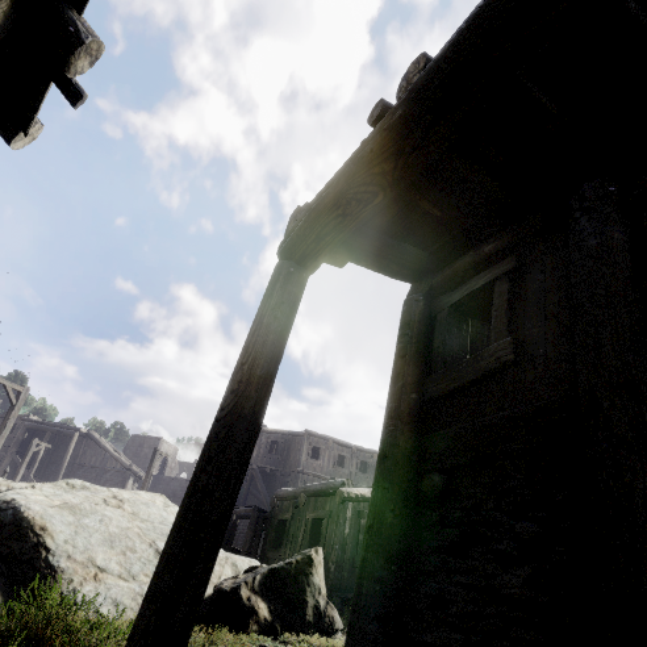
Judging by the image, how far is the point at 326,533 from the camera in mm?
12324

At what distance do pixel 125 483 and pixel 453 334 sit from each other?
140 feet

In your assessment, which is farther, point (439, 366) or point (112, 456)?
point (112, 456)

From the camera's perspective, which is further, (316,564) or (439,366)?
(316,564)

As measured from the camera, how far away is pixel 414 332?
218 inches

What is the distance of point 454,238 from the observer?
5.61 metres

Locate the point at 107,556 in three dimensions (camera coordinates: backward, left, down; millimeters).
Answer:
(-7397, 3752, 4060)

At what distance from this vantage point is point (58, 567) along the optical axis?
22.1 ft

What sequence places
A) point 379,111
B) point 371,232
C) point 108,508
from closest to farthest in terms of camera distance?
point 379,111 < point 371,232 < point 108,508

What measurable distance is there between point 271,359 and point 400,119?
2.52 metres

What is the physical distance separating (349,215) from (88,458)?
44.8 metres

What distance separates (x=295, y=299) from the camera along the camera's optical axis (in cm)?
476

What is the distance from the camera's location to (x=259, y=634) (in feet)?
23.3

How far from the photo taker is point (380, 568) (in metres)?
4.16

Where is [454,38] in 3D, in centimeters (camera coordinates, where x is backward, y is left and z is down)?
(-293, -92, -199)

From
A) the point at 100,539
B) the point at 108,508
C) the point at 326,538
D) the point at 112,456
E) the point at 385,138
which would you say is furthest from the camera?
the point at 112,456

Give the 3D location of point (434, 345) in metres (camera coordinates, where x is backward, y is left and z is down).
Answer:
(-5.27, -1.42, 0.26)

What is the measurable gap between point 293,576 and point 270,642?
1265 mm

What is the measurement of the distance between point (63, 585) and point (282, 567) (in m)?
3.50

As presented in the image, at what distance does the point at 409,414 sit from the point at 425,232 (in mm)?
2399

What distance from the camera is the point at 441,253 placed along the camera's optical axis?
5907mm

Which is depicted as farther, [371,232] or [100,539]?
[100,539]

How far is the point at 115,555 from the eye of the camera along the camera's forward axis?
7519mm
